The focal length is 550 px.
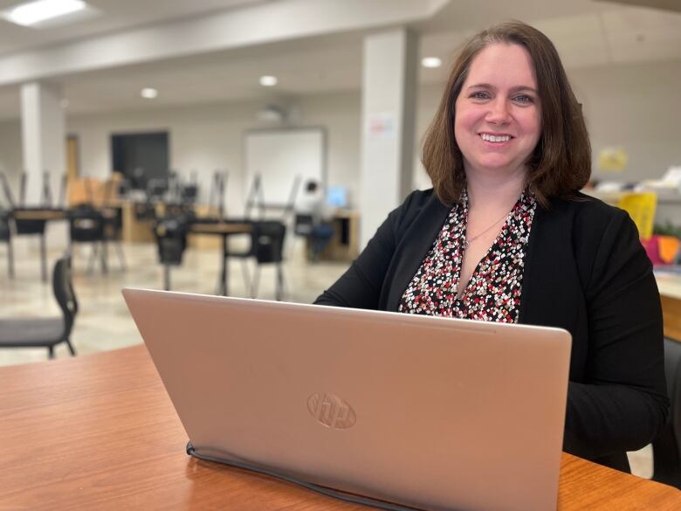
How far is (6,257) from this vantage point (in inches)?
318

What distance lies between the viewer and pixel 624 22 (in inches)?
209

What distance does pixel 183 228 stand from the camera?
516 cm

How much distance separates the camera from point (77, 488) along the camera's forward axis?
0.66 meters

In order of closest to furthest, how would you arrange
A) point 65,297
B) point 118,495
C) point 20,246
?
1. point 118,495
2. point 65,297
3. point 20,246

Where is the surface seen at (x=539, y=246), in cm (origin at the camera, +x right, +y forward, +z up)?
(35, 96, 2)

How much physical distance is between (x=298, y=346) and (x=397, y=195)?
4.56 meters

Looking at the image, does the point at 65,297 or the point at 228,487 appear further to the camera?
the point at 65,297

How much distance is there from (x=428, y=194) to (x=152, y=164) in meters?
12.4

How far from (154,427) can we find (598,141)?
769cm

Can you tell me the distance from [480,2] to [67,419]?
4277 mm

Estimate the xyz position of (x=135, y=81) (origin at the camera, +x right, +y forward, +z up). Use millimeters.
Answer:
(-3343, 8953, 2837)

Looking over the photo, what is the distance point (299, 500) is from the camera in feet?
2.12

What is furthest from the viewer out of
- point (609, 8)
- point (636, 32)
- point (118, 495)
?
point (636, 32)

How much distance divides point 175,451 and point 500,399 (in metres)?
0.48

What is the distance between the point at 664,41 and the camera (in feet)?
19.5

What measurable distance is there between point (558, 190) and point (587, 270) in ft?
0.55

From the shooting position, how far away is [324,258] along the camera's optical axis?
28.9 ft

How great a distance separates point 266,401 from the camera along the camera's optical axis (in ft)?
2.05

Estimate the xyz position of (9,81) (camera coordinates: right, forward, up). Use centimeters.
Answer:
(-496, 820, 260)

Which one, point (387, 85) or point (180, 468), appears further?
point (387, 85)

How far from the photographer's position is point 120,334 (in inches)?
159
